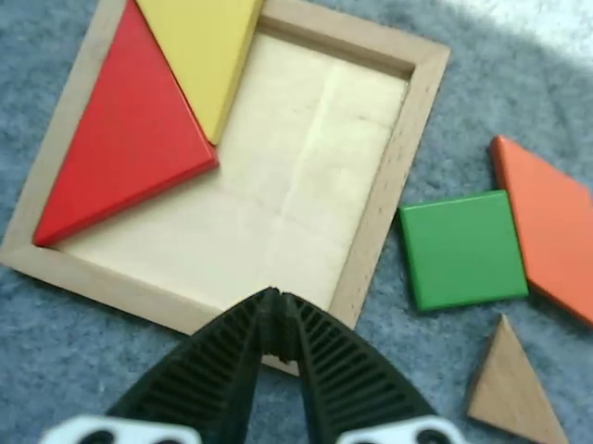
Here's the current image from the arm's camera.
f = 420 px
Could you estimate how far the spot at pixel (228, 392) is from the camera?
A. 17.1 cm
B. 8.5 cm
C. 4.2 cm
B. 8.5 cm
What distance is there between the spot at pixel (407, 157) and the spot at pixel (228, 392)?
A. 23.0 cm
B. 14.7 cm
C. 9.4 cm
C. 9.4 cm
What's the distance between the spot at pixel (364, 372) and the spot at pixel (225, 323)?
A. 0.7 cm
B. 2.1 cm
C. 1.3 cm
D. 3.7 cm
D. 3.7 cm
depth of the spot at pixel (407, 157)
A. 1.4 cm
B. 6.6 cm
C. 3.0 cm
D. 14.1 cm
D. 14.1 cm
